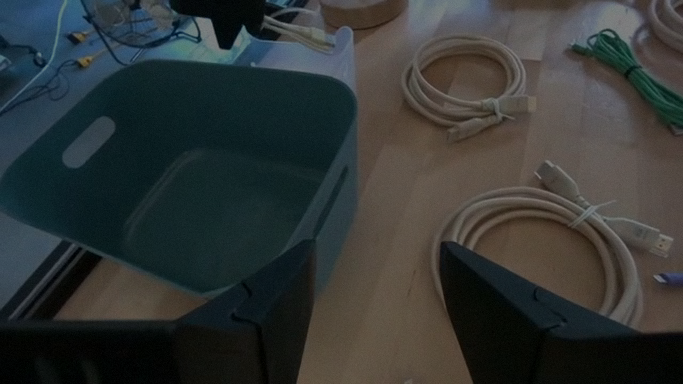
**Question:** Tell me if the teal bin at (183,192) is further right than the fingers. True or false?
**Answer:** False

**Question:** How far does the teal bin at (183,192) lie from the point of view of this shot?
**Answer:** Roughly 39.0 cm

